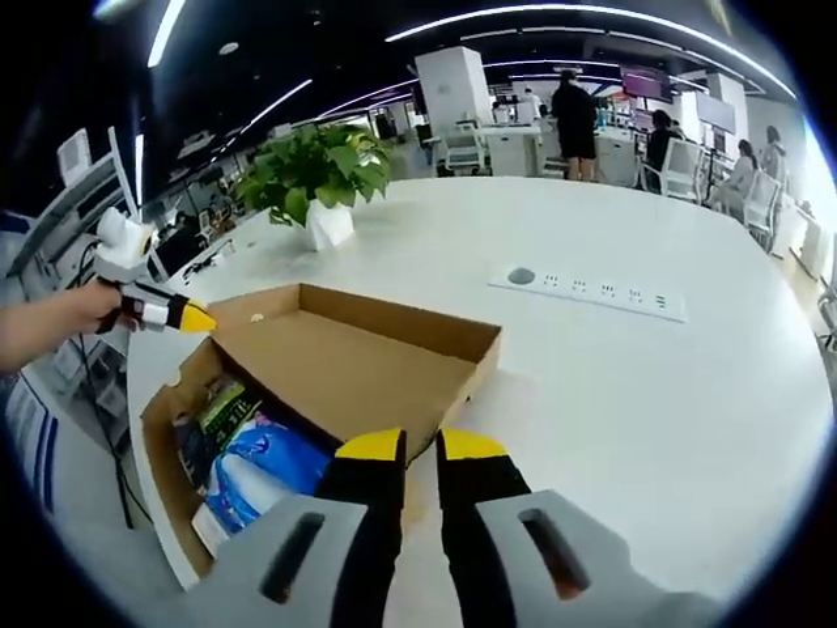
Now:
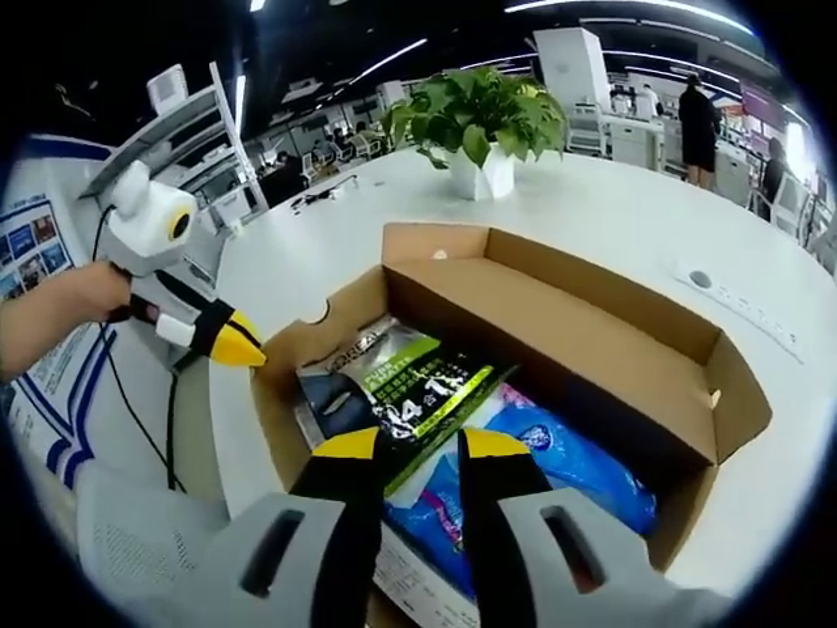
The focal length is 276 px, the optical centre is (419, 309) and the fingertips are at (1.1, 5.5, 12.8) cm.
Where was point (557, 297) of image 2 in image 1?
[343, 335]
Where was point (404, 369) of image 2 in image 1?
[222, 410]
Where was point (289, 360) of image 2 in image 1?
[166, 414]
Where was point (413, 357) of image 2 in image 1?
[228, 401]
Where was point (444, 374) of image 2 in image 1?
[238, 410]
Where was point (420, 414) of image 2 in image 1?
[224, 437]
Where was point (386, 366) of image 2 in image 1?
[214, 410]
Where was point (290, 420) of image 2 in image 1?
[172, 457]
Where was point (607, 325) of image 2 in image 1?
[377, 352]
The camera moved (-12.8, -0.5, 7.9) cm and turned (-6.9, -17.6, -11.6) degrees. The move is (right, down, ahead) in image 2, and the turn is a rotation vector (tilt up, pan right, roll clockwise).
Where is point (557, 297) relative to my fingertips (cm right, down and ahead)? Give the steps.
In image 1: (343, 335)
Lens distortion: too large to triangulate
Depth ~ 24.3 cm
Right of the camera ~ 13.4 cm
Down from the camera ~ -1.1 cm
Offset = (right, down, depth) - fingertips = (13.4, -1.1, 24.3) - (1.1, 5.5, 12.8) = (12.3, -6.6, 11.5) cm
Between the fingers? no
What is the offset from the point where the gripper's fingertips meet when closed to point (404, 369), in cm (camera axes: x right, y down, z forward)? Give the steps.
In image 1: (222, 410)
Lens distortion: too large to triangulate
Depth ~ 19.6 cm
Right of the camera ~ -1.0 cm
Down from the camera ~ 4.4 cm
Offset = (right, down, depth) - fingertips = (-1.0, 4.4, 19.6) - (1.1, 5.5, 12.8) = (-2.1, -1.1, 6.8) cm
Between the fingers? no
